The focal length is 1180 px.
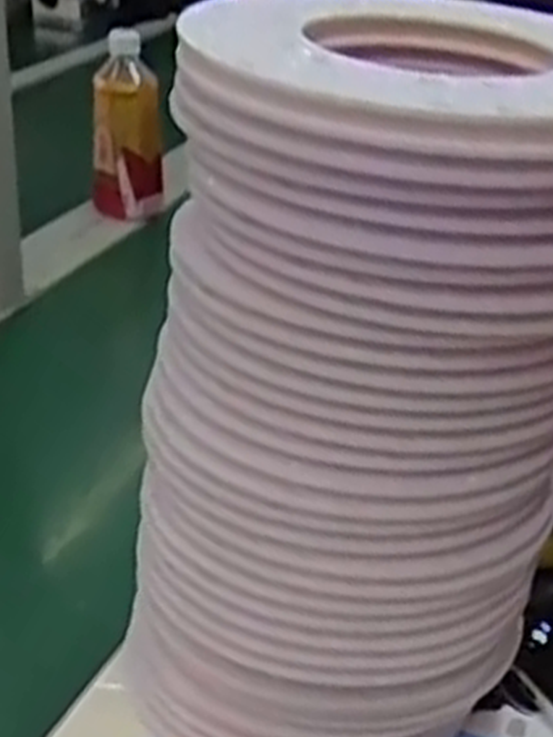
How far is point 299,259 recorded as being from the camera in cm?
44.1

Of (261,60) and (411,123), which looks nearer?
(411,123)

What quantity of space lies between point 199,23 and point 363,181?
0.357ft

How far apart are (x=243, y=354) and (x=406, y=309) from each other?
7.7cm

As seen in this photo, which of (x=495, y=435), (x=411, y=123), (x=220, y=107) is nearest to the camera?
(x=411, y=123)

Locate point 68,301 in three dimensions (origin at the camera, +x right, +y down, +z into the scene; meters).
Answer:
(-0.187, -0.059, 1.092)

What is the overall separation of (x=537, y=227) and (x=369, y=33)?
13.3 centimetres

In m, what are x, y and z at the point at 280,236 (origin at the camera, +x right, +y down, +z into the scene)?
(0.002, -0.048, 0.442)

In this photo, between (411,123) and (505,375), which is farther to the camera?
(505,375)

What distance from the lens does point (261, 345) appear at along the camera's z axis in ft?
1.55

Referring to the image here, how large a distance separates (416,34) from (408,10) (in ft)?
0.05

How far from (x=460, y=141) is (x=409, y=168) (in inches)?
0.75

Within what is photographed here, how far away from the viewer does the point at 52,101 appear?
1403 millimetres

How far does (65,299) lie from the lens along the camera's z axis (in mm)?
1092

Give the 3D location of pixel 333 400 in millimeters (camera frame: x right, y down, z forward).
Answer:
(23, 13, 471)

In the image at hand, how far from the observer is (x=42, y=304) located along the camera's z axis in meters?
1.09

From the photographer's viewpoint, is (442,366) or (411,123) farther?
(442,366)

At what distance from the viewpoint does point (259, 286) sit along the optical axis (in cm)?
46.1

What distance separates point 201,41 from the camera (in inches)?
17.90

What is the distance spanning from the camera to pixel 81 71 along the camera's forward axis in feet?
4.40

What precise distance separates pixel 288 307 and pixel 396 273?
4.8 centimetres

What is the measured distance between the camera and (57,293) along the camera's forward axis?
42.81 inches

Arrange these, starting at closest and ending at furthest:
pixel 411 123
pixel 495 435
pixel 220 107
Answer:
pixel 411 123 → pixel 220 107 → pixel 495 435
